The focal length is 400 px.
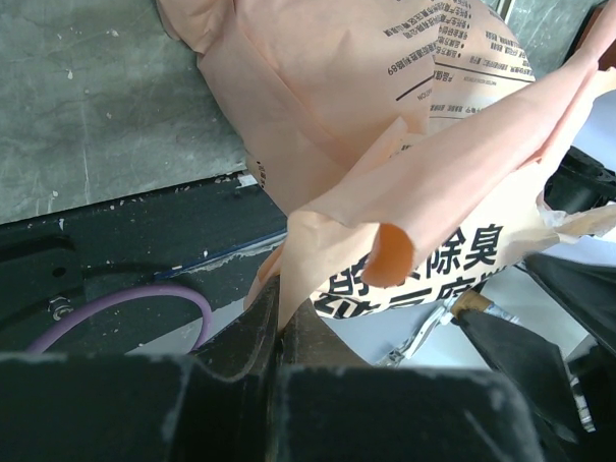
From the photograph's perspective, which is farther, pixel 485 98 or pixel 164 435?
pixel 485 98

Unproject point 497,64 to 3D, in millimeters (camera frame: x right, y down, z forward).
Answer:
(103, -91, 218)

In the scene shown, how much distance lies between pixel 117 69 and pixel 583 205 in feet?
1.586

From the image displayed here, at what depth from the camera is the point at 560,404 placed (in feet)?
0.712

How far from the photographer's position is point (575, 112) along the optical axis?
0.158m

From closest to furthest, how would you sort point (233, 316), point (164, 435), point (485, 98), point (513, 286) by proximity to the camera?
point (164, 435) < point (485, 98) < point (233, 316) < point (513, 286)

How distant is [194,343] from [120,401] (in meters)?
0.311

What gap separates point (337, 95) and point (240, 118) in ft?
0.178

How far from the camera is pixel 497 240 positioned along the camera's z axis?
198mm

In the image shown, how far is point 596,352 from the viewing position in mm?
231

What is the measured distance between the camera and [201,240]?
0.870ft

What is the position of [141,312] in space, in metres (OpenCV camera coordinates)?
(-0.110, 0.054, 0.260)

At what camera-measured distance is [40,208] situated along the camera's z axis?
18.5 cm

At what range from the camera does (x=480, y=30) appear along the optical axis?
0.203m

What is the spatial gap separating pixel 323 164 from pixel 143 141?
0.097 meters

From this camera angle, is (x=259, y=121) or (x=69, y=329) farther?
(x=69, y=329)

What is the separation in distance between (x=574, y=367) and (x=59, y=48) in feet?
1.046

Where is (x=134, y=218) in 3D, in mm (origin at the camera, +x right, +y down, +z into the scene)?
(-97, -7, 221)

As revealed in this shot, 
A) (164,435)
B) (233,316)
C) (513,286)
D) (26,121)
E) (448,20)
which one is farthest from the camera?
(513,286)

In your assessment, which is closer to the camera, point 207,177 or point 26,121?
point 26,121

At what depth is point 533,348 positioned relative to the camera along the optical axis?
23.7cm

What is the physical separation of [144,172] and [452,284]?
0.168 metres

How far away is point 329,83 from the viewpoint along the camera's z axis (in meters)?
0.163
